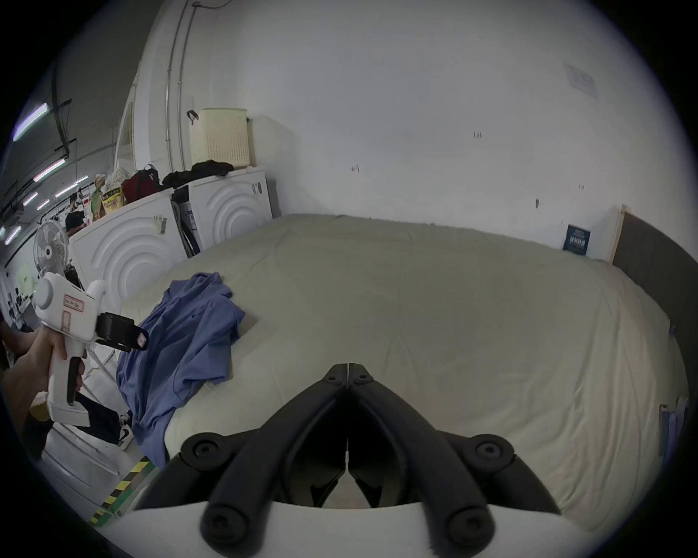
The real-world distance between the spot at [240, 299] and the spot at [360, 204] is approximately 36.1 inches.
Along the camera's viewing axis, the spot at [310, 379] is 10.9 inches out.
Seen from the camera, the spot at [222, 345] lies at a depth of 12.1 inches.
